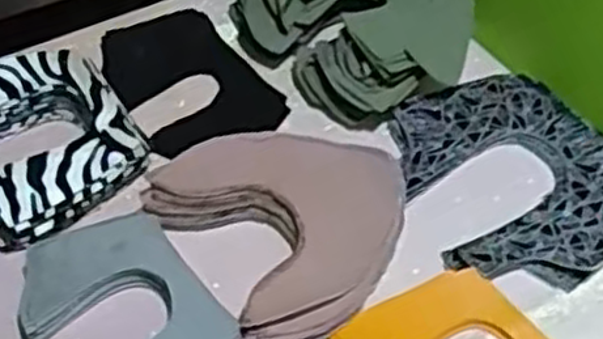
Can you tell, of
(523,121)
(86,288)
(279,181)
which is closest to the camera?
(86,288)

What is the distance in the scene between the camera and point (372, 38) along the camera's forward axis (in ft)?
2.397

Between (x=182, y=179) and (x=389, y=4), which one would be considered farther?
(x=389, y=4)

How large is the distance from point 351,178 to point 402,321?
111mm

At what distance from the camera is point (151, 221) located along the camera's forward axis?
0.655 m

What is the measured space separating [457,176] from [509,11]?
0.479 ft

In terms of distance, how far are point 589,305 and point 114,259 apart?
34.3 centimetres

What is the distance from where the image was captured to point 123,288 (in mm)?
624

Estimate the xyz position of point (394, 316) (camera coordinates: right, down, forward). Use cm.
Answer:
(6.4, 10.2, 63.6)

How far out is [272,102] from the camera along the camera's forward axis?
30.04 inches

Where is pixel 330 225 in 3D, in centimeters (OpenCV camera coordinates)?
(2.0, 4.1, 65.4)

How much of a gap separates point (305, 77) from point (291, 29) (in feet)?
0.144

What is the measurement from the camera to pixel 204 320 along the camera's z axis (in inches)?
23.69

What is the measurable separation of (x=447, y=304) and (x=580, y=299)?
0.328 feet

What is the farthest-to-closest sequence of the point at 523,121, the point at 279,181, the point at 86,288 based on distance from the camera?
the point at 523,121, the point at 279,181, the point at 86,288

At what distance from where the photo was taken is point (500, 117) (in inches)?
29.74

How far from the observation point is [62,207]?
2.081ft

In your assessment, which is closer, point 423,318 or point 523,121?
point 423,318

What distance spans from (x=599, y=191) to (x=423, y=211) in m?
0.139

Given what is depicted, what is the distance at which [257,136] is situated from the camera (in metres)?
0.707

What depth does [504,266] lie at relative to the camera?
0.666 m

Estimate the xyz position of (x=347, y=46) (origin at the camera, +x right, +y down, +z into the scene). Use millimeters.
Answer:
(37, -100, 729)
